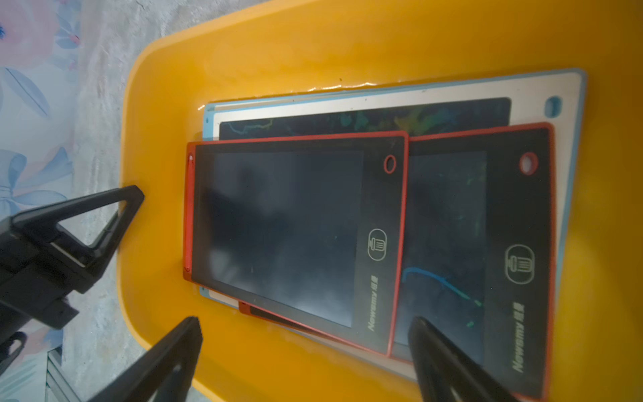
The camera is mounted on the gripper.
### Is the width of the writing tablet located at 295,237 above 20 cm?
no

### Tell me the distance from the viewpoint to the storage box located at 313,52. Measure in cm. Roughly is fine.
Estimated at 15 cm.

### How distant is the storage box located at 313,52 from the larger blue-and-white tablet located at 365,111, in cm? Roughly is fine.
Best guess: 5 cm.

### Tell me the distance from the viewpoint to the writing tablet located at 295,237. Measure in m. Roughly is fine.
I'd estimate 0.18 m.

